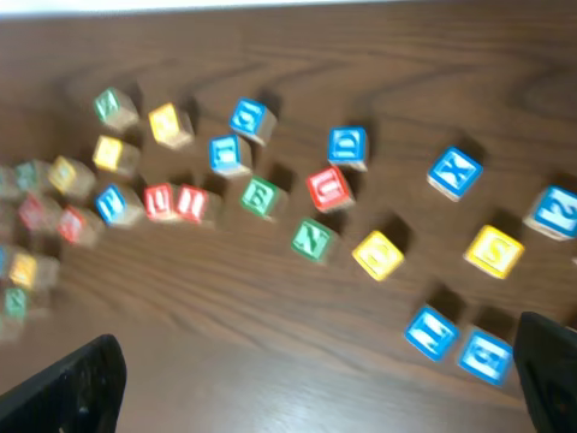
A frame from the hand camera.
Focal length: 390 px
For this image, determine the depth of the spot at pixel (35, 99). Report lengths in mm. roughly 520 millimeters
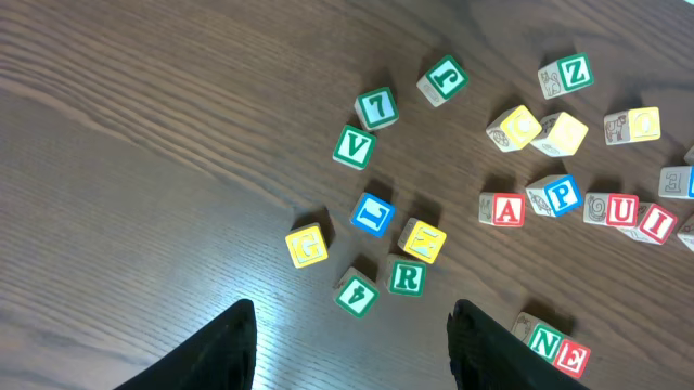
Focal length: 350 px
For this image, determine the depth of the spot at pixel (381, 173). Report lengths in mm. roughly 338 millimeters
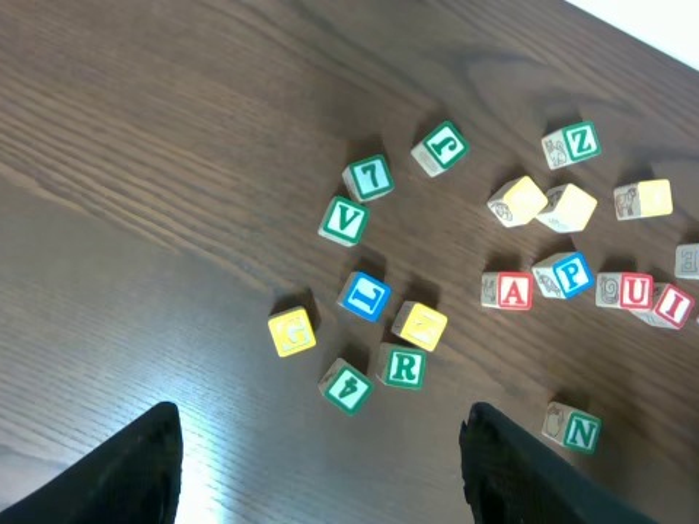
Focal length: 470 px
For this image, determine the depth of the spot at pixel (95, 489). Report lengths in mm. roughly 60 millimeters
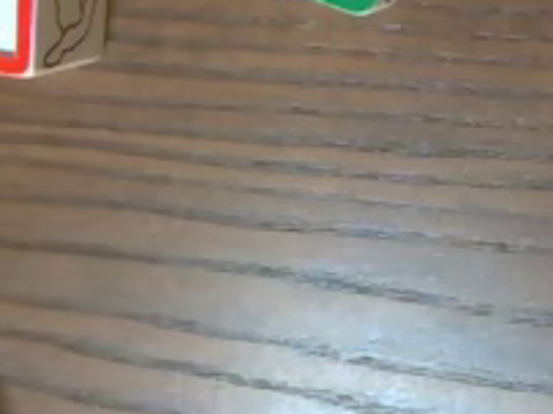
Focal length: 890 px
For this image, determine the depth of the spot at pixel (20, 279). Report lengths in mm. roughly 232 millimeters
